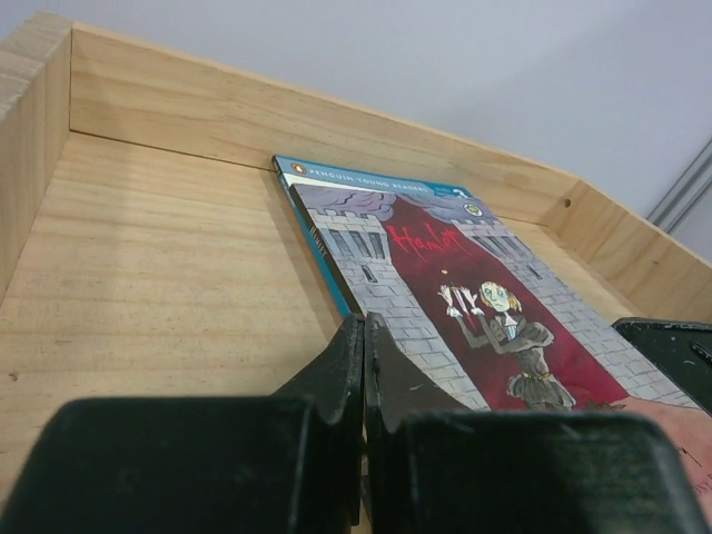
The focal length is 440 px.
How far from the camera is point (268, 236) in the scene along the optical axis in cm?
20.5

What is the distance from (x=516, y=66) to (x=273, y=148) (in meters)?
0.221

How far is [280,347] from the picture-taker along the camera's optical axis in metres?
0.151

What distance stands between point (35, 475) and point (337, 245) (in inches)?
6.47

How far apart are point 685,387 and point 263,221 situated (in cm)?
21.5

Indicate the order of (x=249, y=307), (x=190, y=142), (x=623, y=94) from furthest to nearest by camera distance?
(x=623, y=94) → (x=190, y=142) → (x=249, y=307)

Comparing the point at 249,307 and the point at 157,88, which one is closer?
the point at 249,307

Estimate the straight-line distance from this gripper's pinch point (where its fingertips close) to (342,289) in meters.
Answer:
0.027

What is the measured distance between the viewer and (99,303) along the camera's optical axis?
138 millimetres

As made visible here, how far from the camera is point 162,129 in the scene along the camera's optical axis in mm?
229

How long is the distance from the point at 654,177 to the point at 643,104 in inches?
5.02

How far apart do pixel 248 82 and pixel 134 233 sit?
0.108 m

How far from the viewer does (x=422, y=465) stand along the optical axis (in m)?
0.031

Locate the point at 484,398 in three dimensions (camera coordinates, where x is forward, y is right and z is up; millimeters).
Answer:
(143, 40, -43)

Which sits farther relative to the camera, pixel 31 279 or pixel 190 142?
pixel 190 142

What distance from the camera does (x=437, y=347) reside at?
0.156 meters

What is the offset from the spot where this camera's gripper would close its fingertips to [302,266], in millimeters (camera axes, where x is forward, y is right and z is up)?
(46, -28, 20)

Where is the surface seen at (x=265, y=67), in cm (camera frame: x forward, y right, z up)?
(27.2, -6.1, 12.6)

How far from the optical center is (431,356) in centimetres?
15.1

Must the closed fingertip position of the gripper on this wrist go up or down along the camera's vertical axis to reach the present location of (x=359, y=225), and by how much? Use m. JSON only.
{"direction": "up", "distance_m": 0.040}

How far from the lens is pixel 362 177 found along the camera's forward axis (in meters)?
0.278

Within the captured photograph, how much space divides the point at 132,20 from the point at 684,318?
38.6cm

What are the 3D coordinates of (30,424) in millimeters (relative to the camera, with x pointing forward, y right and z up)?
(102, -78, -37)

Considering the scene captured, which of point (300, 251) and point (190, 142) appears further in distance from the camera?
point (190, 142)

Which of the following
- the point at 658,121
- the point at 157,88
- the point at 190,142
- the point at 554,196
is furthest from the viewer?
the point at 658,121

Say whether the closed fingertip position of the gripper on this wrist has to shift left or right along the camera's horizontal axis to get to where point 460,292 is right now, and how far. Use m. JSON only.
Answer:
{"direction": "right", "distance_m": 0.042}

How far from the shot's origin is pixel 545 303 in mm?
206
